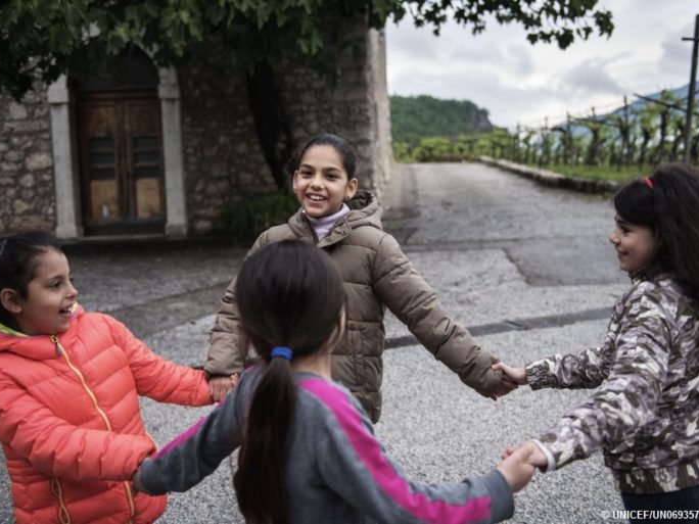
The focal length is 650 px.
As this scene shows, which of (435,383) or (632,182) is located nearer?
(632,182)

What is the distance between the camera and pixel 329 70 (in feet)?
26.4

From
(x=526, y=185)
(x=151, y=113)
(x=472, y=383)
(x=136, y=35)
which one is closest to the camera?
(x=472, y=383)

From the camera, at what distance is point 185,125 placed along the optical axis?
10167 millimetres

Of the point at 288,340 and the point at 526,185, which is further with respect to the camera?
the point at 526,185

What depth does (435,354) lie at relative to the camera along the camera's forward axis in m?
2.22

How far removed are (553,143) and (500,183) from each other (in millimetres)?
4537

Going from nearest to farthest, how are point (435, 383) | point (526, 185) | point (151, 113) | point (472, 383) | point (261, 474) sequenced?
point (261, 474)
point (472, 383)
point (435, 383)
point (151, 113)
point (526, 185)

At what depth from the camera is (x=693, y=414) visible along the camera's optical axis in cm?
170

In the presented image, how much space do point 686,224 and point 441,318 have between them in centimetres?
83

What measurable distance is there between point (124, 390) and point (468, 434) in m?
1.98

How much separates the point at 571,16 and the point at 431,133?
132ft

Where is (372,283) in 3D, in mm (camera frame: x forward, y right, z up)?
(2259, 81, -75)

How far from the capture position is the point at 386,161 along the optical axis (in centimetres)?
1602

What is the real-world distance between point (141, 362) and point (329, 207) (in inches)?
32.3

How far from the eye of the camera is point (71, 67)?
7300mm

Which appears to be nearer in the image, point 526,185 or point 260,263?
point 260,263

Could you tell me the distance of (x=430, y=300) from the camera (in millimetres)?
2222

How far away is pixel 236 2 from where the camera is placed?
6.10 metres

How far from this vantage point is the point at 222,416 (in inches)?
57.7

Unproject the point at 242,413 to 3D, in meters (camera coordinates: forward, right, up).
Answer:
(1.44, -0.24, -0.34)

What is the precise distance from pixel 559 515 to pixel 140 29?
5.73 metres

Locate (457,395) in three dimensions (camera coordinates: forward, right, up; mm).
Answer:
(3902, 653, -811)
